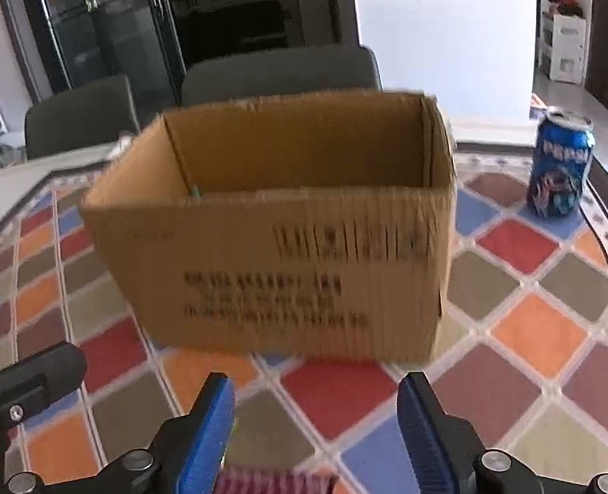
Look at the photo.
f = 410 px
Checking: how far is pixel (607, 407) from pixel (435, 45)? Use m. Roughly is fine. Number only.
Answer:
1.26
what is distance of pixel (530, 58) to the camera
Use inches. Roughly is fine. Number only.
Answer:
45
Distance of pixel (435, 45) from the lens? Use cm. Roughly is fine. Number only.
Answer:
119
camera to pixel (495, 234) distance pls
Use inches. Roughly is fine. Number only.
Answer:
15
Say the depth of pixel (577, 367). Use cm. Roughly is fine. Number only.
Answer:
25
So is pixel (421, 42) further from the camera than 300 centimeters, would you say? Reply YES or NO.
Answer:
NO.
